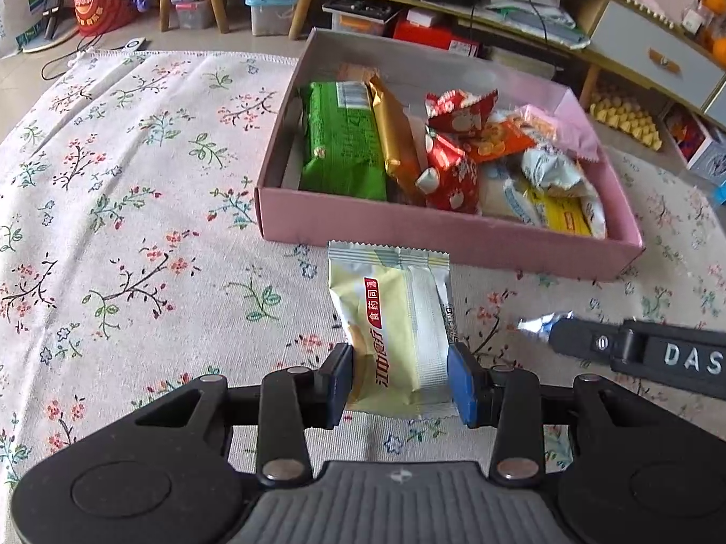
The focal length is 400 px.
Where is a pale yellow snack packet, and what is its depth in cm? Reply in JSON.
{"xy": [390, 333], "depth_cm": 16.0}
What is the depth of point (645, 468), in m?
0.053
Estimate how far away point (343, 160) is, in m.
0.213
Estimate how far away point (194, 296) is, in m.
0.193
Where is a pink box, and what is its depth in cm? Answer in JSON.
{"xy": [446, 232], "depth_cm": 21.7}
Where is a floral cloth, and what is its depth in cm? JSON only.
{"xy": [110, 218], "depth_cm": 20.4}
